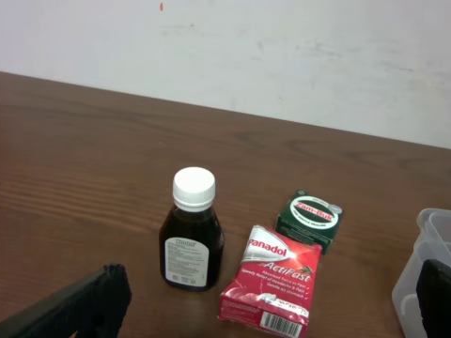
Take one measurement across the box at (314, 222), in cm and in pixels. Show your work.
True size ≈ 6.2 cm
Endpoints: (284, 208), (335, 232)
Size in the image = √((335 - 284)² + (232 - 208)²) = 56 px
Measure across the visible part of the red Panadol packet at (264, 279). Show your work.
True size ≈ 6.1 cm
Endpoints: (239, 272), (312, 292)
Size in the image = √((312 - 239)² + (292 - 272)²) = 76 px
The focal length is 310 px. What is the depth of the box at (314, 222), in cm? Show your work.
Depth = focal length · true size / size in the image = 310 · 6.2 / 56 = 34.3 cm
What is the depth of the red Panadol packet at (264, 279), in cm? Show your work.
Depth = focal length · true size / size in the image = 310 · 6.1 / 76 = 24.9 cm
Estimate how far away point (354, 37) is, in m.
0.527
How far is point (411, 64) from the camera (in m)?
0.546
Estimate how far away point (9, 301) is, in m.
0.234
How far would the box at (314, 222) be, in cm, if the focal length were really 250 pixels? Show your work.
Depth = focal length · true size / size in the image = 250 · 6.2 / 56 = 27.7 cm
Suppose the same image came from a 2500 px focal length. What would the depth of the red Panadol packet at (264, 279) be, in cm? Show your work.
Depth = focal length · true size / size in the image = 2500 · 6.1 / 76 = 200.7 cm
